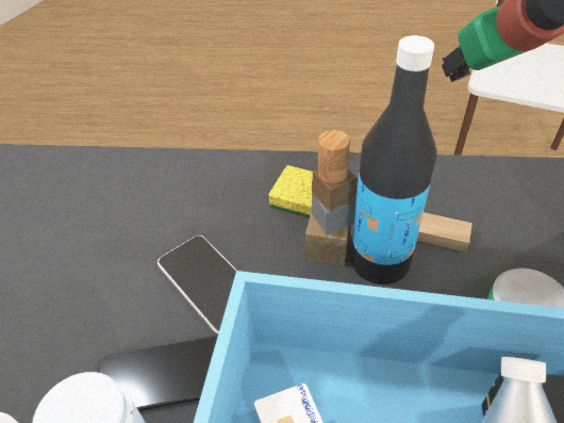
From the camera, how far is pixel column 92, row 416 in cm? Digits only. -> 39.3
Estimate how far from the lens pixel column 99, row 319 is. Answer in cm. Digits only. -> 60.7
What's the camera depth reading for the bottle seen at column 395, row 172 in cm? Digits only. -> 49.1
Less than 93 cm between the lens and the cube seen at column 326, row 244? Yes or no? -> yes
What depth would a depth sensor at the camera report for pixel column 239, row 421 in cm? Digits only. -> 51.2
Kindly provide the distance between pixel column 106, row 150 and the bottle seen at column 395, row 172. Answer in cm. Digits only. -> 52.2
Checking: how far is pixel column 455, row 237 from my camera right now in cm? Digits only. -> 64.9
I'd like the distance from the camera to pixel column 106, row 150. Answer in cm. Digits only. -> 82.6
